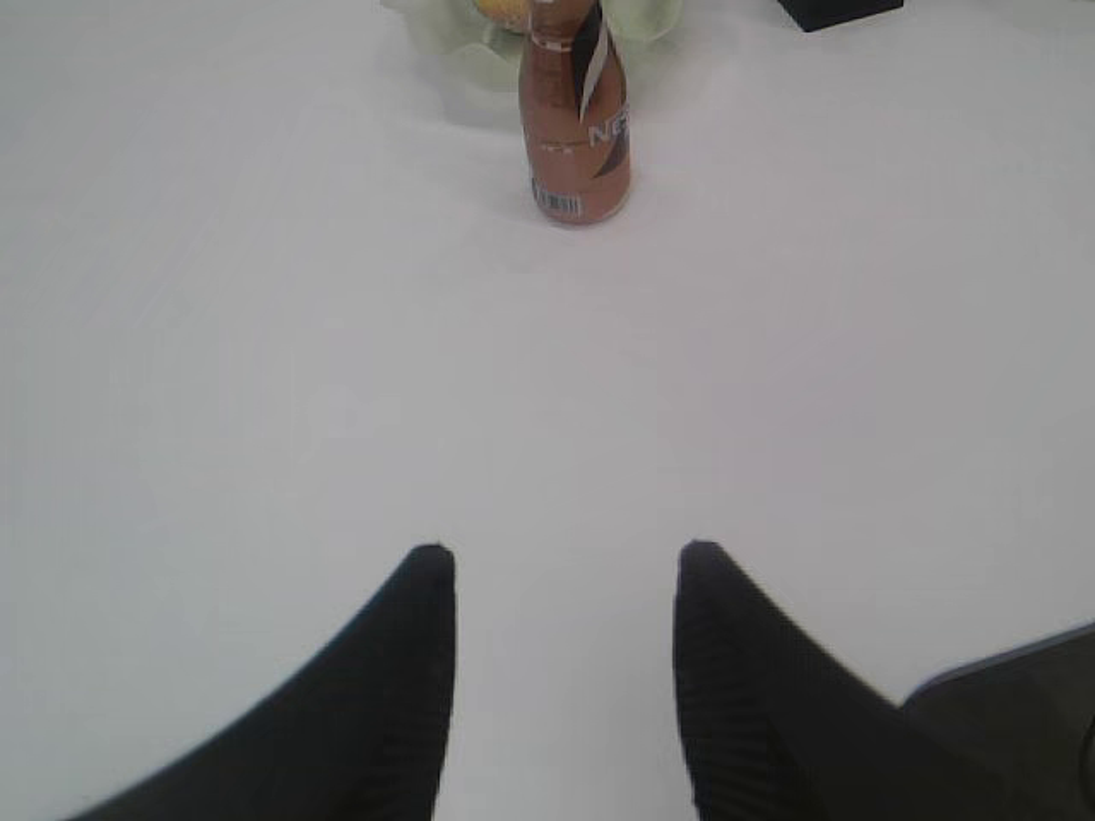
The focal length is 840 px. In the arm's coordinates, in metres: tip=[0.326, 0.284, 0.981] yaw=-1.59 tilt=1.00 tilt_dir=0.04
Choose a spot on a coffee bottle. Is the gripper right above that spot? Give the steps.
Coffee bottle: pixel (577, 129)
Where the gripper would land: below the picture
Gap right in the picture ~ -0.004 m
Gap up in the picture ~ 0.314 m
Picture right, in the arm's axes = (cos(yaw), sin(yaw)) = (cos(-1.59), sin(-1.59)) = (-0.019, -1.000)
Picture up, in the arm's axes = (-sin(yaw), cos(yaw)) = (1.000, -0.019)
Move = gap right * picture right + gap up * picture up = -0.004 * (-0.019, -1.000) + 0.314 * (1.000, -0.019) = (0.314, -0.002) m
Target = tip + move = (0.326, 0.284) + (0.314, -0.002) = (0.640, 0.282) m
Length of the move = sqrt(0.314**2 + (-0.002)**2) = 0.314 m
Lined up (within 0.02 m)? 0.314 >= 0.02, so no
